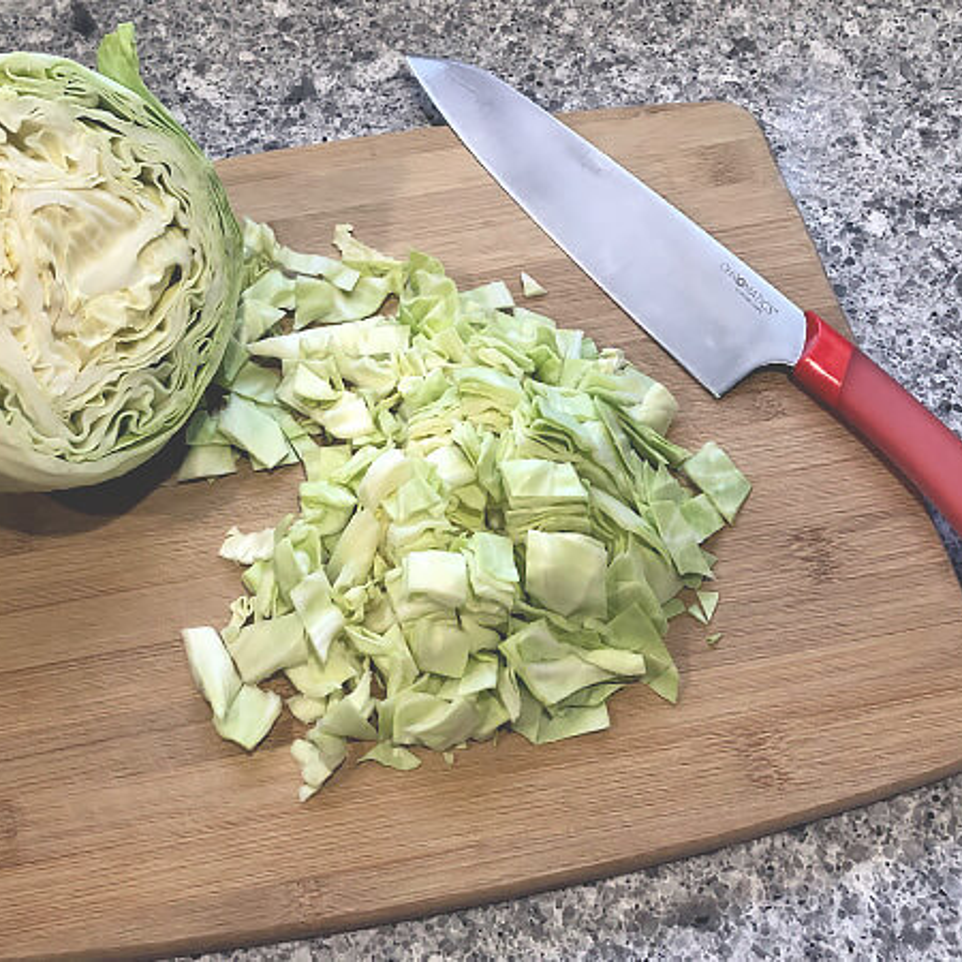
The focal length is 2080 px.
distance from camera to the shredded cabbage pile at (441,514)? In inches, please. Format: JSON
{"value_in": 23.6}

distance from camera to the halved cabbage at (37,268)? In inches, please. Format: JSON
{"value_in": 23.6}

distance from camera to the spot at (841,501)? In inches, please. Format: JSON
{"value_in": 24.9}

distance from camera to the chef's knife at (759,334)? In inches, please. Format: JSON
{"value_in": 25.6}

